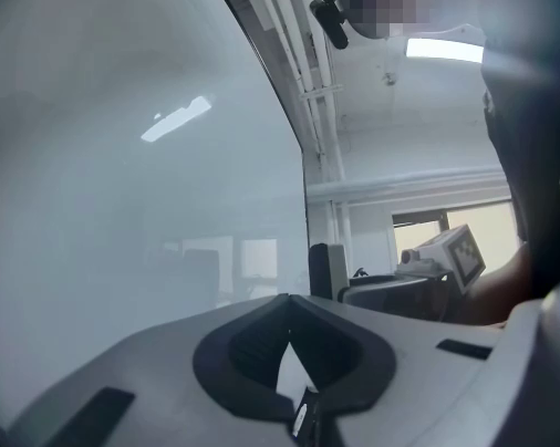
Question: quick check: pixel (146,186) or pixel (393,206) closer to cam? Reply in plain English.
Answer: Pixel (146,186) is closer to the camera.

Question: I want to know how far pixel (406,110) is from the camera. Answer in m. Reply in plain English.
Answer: Somewhere near 1.83 m.

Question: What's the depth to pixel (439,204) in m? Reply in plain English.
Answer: It's 1.99 m away.

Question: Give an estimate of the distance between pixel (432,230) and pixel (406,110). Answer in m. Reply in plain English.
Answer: Somewhere around 1.96 m.

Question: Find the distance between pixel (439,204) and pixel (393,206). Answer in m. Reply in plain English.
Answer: They're about 0.90 m apart.

